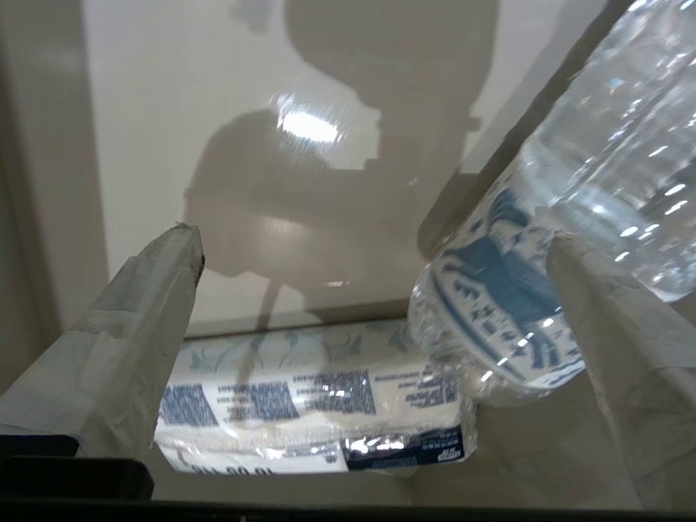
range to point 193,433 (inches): 10.4
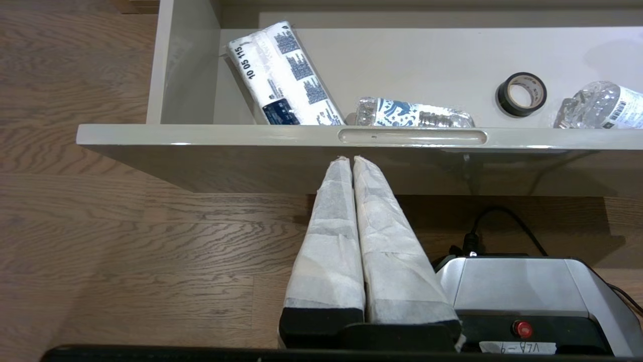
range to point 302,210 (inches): 33.6
